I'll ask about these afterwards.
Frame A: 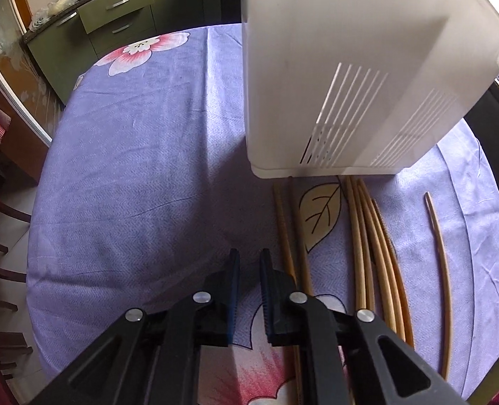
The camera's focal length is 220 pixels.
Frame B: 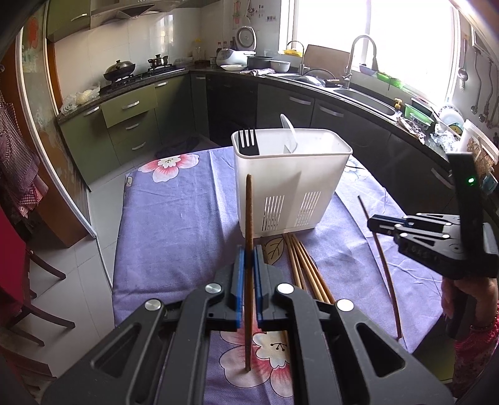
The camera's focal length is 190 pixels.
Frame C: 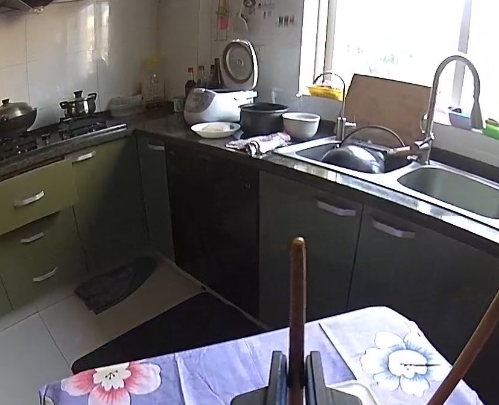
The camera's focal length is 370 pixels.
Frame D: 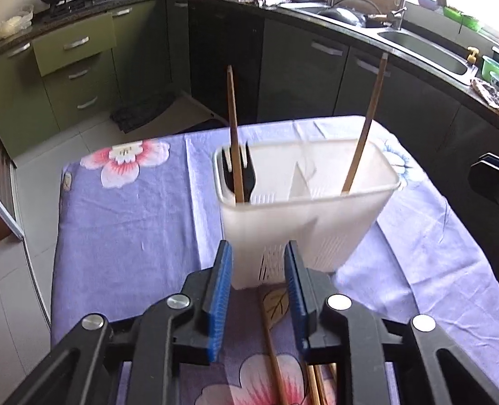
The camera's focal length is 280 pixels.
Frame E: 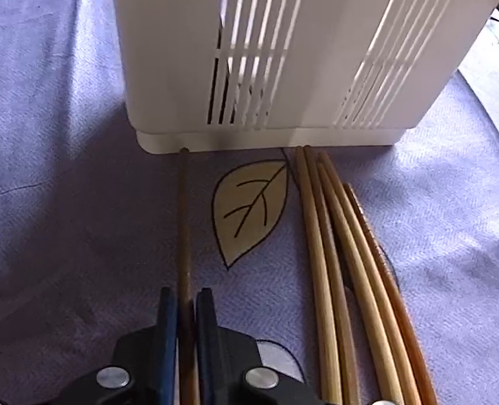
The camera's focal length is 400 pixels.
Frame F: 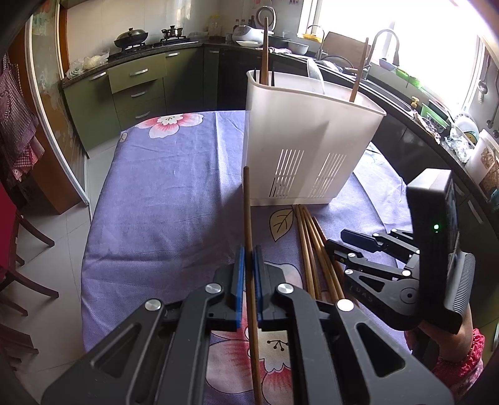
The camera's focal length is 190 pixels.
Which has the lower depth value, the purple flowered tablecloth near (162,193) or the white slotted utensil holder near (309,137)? the white slotted utensil holder
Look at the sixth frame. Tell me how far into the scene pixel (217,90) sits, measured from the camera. Depth: 145.0 cm.
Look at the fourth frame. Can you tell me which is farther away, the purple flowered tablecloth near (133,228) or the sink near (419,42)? Looks like the sink.
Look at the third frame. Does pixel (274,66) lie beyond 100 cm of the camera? yes
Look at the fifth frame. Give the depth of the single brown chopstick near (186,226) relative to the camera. I'd say 14.8 cm.
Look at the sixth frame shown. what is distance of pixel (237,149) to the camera Approximately 32.1 cm.
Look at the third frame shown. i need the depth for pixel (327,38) Somewhere near 168.8 cm.
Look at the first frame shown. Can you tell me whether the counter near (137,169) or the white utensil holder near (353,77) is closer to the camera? It's the white utensil holder.
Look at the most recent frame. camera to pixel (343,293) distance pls Roughly 18.1 cm.
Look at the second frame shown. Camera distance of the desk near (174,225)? The desk near (174,225) sits about 31.6 cm away.
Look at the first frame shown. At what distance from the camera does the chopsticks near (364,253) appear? Depth: 12.8 cm.
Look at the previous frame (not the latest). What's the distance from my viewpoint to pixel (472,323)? 15.2 cm, roughly.
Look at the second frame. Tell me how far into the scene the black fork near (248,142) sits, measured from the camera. Looks like 23.2 cm.
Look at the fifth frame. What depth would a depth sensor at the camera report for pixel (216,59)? 12.1 cm.
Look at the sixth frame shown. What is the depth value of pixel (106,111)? About 112.5 cm.
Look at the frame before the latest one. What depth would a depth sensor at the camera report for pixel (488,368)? Roughly 14.3 cm.
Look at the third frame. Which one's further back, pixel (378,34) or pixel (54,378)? pixel (378,34)
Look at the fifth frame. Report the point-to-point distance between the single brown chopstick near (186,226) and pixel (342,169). I get 7.6 cm.
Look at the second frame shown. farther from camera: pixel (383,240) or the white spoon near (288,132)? I'd go with pixel (383,240).
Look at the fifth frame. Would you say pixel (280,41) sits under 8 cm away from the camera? no
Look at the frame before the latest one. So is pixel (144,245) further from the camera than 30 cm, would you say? no
